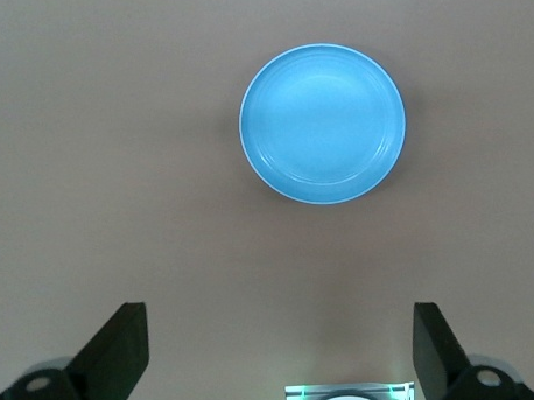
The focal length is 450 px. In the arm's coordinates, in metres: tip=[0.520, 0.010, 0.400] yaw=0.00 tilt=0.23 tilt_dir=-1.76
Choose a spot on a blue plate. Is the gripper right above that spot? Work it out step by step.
Blue plate: at (323, 113)
Spot straight below the gripper: (315, 90)
Gap right in the image: about 0.009 m
Gap up in the image: about -0.028 m
Image right, in the arm's axes = (cos(yaw), sin(yaw)) = (cos(0.00), sin(0.00)) = (1.000, 0.000)
Image up, in the arm's axes = (-sin(yaw), cos(yaw)) = (0.000, 1.000)
Move = gap right * image right + gap up * image up = 0.009 * (1.000, 0.000) + (-0.028) * (0.000, 1.000) = (0.009, -0.028) m
Goal = tip + move = (0.520, 0.010) + (0.009, -0.028) = (0.529, -0.018) m
Length of the move = sqrt(0.009^2 + (-0.028)^2) = 0.029 m
Lined up (within 0.02 m)? 0.029 >= 0.02, so no
